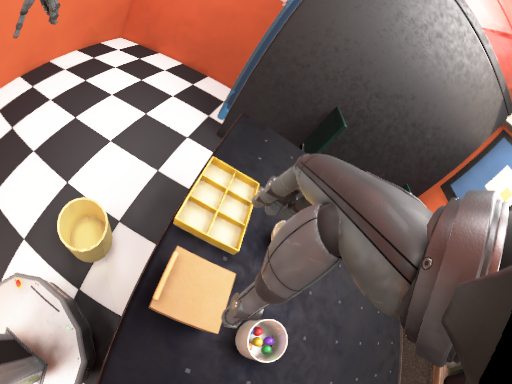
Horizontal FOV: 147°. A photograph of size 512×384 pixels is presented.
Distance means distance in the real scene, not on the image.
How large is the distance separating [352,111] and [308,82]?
1.470ft

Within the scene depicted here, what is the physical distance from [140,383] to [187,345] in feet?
0.48

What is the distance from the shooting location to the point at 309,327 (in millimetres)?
486

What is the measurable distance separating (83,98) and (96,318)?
190.0cm

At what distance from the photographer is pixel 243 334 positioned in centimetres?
36.3

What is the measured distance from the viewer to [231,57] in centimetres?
238.6

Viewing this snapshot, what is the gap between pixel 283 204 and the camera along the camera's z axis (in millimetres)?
236

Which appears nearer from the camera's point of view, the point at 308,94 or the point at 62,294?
the point at 62,294

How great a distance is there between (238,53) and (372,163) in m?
2.26

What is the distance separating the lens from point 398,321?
0.70 metres

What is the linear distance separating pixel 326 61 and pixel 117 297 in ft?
6.82

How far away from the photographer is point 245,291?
12.6cm

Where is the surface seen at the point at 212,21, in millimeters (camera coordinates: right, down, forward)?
(-608, -2383, 2014)

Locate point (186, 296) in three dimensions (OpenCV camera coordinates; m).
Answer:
(-0.122, 0.184, 0.302)

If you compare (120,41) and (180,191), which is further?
(120,41)

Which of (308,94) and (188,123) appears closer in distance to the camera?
(308,94)

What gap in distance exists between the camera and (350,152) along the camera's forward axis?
1731 mm

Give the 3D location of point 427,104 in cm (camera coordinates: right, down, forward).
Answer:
(150.5, -76.8, 116.3)

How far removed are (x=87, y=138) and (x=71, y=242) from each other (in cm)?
85.3

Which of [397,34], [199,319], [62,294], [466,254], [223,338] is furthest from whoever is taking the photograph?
[397,34]

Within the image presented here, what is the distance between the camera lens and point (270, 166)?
81.7 centimetres

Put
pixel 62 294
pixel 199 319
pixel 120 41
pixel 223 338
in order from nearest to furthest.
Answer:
pixel 199 319, pixel 223 338, pixel 62 294, pixel 120 41

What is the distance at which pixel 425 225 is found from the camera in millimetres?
49
